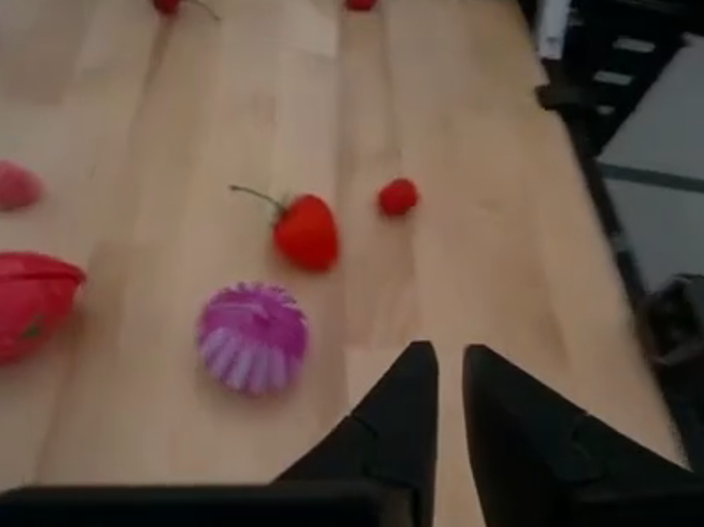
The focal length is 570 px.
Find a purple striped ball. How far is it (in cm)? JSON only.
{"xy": [253, 334], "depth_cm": 27.7}
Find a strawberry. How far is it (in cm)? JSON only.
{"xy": [307, 244], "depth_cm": 32.9}
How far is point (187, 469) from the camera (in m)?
0.27
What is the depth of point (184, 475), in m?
0.27
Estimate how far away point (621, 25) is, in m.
0.81
